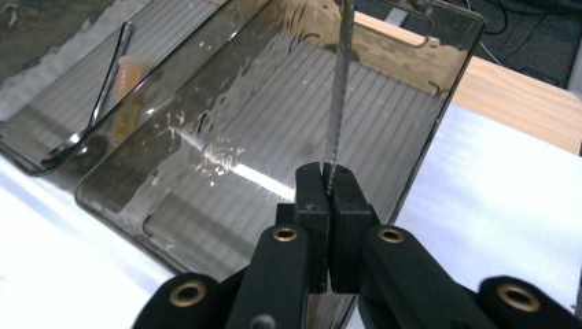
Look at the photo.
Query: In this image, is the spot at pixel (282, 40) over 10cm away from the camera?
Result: yes
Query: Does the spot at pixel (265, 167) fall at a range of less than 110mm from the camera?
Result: no
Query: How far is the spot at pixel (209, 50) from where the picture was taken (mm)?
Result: 236
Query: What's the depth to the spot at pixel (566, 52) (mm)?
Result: 1199
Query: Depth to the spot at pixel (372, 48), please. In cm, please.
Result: 28.9
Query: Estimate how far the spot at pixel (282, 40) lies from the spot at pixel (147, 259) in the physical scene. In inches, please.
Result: 8.6
